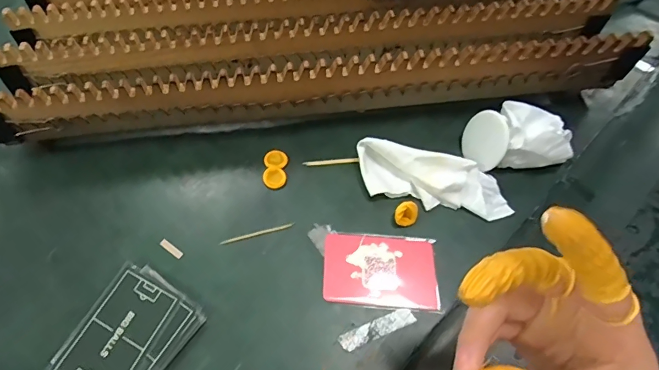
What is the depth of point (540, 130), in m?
0.352
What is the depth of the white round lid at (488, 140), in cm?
36.9
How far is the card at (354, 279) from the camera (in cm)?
32.8
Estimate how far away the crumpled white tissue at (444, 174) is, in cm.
35.8
